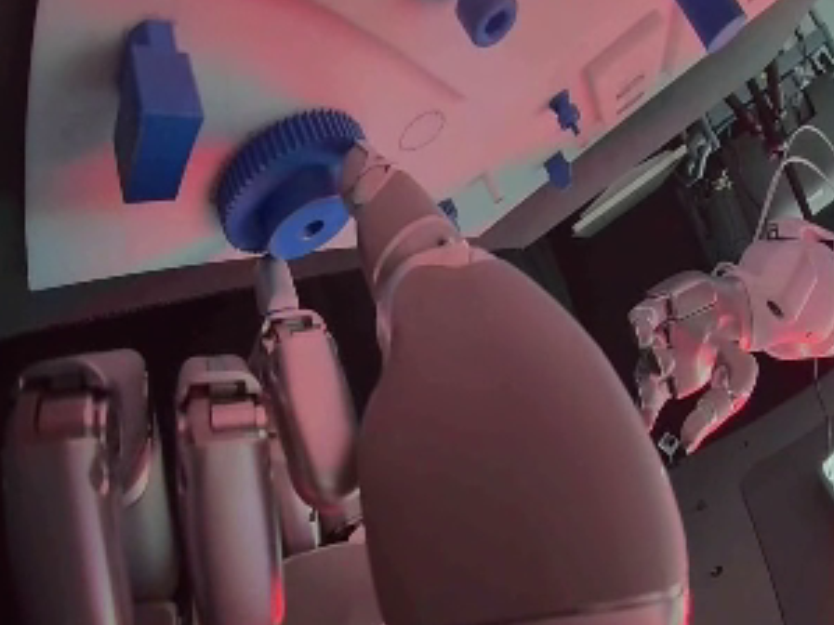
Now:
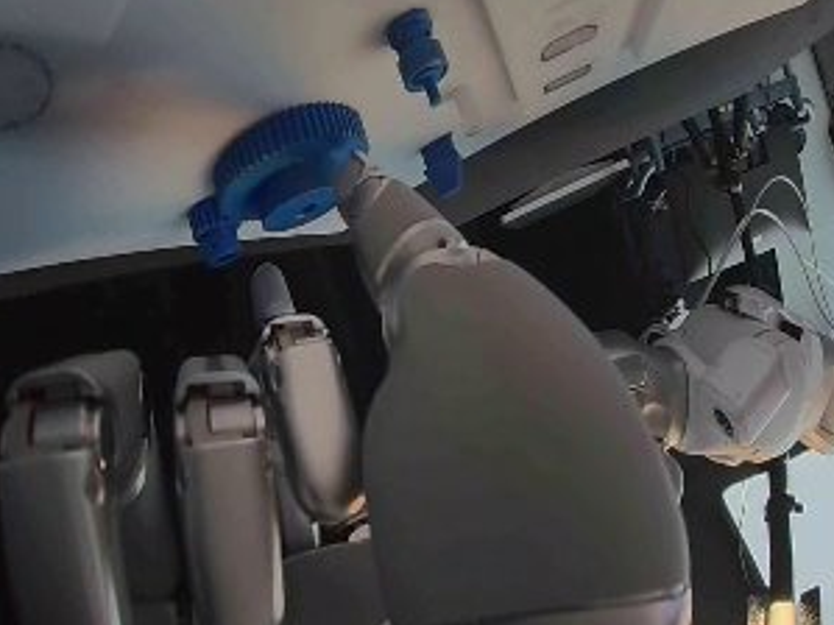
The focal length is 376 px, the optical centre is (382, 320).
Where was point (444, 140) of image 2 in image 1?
[559, 153]
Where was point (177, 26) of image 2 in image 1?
[486, 108]
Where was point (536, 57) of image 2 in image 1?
[614, 97]
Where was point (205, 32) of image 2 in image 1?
[492, 110]
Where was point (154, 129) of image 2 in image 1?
[449, 156]
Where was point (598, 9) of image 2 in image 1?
[643, 67]
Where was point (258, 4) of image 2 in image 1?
[513, 98]
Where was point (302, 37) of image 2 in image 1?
[520, 110]
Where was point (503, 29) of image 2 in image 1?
[600, 91]
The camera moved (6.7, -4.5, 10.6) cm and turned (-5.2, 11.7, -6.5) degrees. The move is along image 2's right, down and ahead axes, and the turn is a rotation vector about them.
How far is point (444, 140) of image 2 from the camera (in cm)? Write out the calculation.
In image 1: (559, 153)
Lens distortion: too large to triangulate
Depth by eye ~ 18.8 cm
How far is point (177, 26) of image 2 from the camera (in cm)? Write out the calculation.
In image 1: (486, 108)
Lens distortion: too large to triangulate
Depth by eye ~ 6.0 cm
